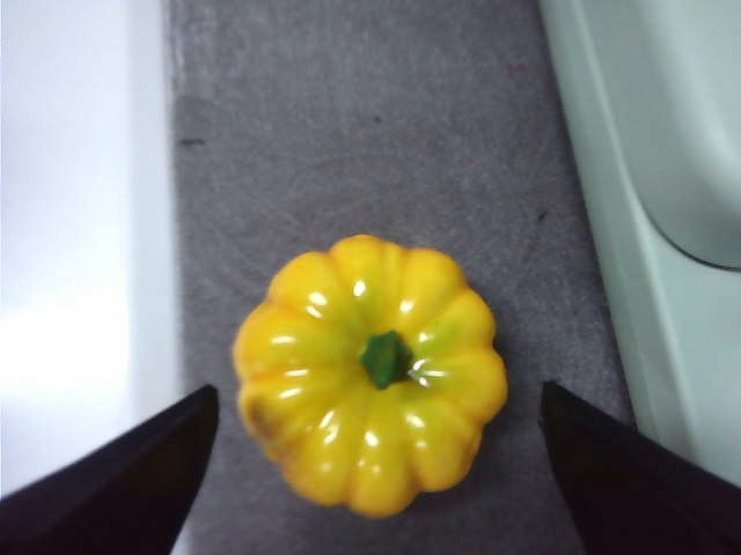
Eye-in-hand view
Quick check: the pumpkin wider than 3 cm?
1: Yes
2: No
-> 1
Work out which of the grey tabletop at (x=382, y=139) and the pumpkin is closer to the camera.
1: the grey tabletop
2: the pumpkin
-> 2
